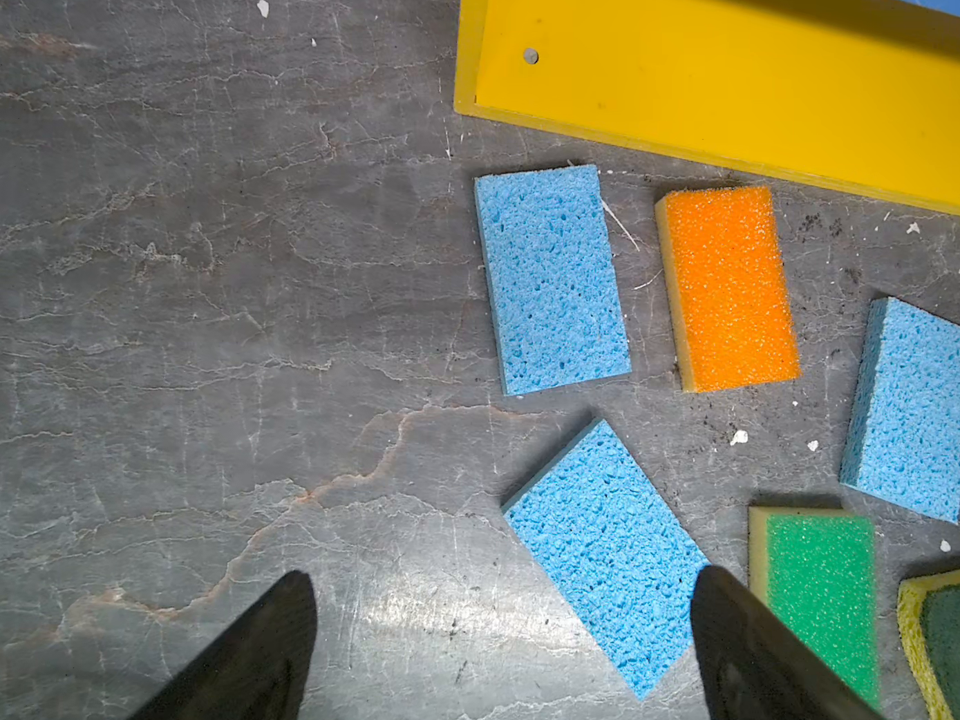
Input: Suppose a calibration error shifted a marker from the scourer seen at (716,227) to the light blue sponge seen at (905,455). In which direction is the shift, right or left?
Output: right
Input: To place a caption next to the light blue sponge seen at (905,455) outside the gap between the light blue sponge seen at (905,455) and the gripper, should it sit to the right or left of the light blue sponge seen at (905,455)?
Output: right
Input: With the picture turned half a revolution, where would the scourer seen at (716,227) lie relative to the gripper, right or left?
Output: left
